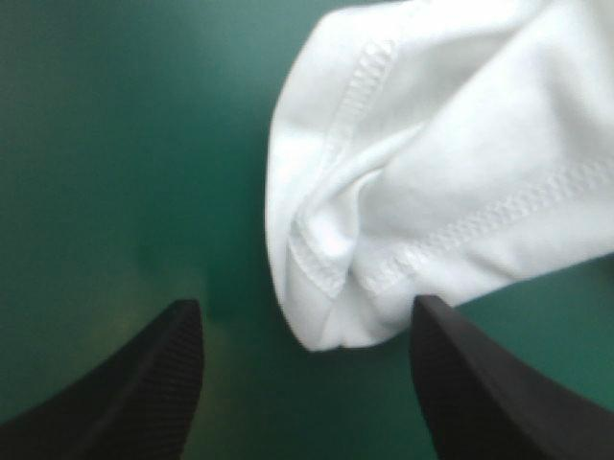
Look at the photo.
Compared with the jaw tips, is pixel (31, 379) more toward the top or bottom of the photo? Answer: Bottom.
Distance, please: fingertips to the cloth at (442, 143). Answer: Roughly 5.6 centimetres.
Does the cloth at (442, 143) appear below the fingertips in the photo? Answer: No.
